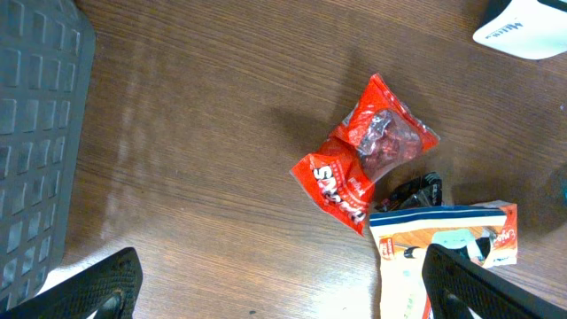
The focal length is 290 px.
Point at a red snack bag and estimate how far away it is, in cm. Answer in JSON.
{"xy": [381, 137], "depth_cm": 30.8}
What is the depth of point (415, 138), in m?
0.304
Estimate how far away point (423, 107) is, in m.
0.337
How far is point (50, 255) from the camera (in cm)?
32.1
